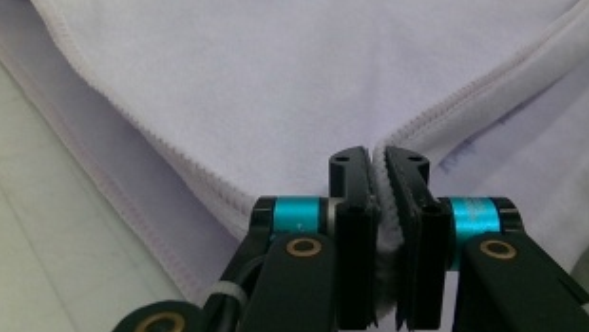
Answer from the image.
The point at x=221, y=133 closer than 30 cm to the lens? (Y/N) Y.
